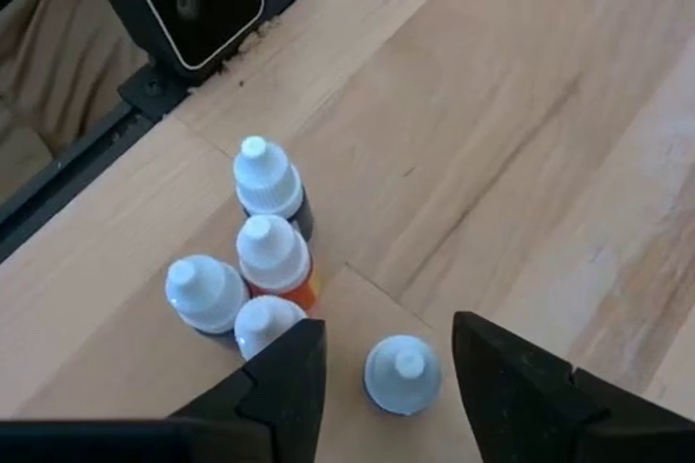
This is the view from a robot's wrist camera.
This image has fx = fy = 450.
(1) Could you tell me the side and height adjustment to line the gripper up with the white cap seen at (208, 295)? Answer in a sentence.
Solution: Lining up the fingers on the white cap seen at (208, 295) means moving them 4.2cm left and 1.1cm up.
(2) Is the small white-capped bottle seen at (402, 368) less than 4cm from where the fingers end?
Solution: yes
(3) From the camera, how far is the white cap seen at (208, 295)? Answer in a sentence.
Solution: In this image, the depth of the white cap seen at (208, 295) is roughly 10.2cm.
